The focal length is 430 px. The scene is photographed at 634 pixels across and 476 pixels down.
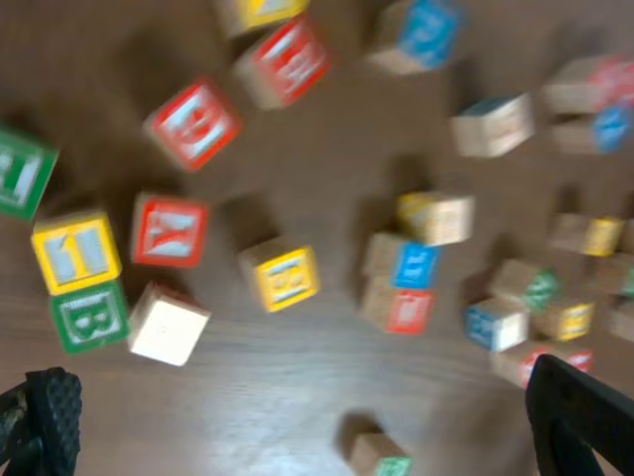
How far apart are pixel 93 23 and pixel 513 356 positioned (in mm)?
389

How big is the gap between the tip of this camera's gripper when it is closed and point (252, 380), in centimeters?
20.0

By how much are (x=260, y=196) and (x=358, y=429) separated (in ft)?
0.674

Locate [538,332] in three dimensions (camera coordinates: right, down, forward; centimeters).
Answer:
(21.0, 9.0, 42.0)

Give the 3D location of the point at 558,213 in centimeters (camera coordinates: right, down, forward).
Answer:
(21.5, -2.2, 39.7)

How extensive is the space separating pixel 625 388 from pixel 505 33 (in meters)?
0.460

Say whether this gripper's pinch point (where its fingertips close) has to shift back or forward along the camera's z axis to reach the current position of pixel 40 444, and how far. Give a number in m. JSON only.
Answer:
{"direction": "back", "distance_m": 0.018}

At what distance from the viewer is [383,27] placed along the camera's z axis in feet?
0.853

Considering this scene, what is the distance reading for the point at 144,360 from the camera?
0.243 m

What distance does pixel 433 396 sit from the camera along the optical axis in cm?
37.4

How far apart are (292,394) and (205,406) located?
2.45 inches

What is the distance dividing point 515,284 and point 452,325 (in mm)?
61

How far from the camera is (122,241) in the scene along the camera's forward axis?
223 mm

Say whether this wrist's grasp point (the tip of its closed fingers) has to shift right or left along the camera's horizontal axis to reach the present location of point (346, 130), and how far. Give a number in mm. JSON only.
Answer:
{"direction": "right", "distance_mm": 26}

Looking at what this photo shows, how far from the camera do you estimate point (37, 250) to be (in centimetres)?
17.9

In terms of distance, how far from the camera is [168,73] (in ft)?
0.709

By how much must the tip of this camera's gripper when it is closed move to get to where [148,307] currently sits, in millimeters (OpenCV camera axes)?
(-78, 1, 117)

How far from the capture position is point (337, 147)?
10.80 inches

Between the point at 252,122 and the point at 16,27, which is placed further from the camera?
the point at 252,122

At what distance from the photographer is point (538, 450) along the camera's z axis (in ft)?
0.286

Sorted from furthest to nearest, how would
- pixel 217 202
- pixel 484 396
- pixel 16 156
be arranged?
pixel 484 396, pixel 217 202, pixel 16 156

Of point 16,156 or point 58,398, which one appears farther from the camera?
point 16,156

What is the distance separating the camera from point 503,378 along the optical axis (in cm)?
41.6

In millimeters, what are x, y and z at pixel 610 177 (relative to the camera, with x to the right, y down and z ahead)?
(278, -57, 422)

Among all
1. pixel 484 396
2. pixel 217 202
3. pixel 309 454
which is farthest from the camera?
pixel 484 396

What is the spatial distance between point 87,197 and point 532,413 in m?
0.208
